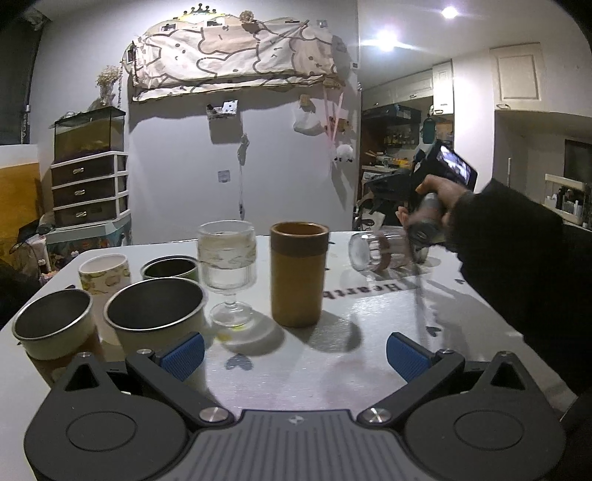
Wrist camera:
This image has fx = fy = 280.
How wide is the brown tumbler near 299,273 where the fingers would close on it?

About 6.7 cm across.

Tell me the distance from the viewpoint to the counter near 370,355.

It's about 29.4 cm away.

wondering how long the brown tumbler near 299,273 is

13.7 cm or so.

